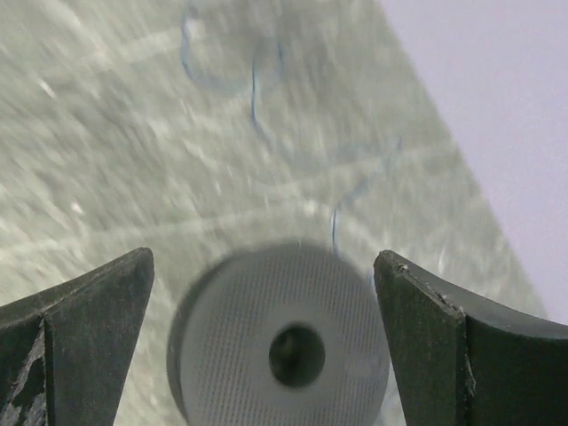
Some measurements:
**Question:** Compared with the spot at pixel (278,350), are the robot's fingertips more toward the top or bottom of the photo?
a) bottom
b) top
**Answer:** b) top

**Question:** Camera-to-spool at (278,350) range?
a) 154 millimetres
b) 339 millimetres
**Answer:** b) 339 millimetres

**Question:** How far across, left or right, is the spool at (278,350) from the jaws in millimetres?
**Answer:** 5 millimetres to the right

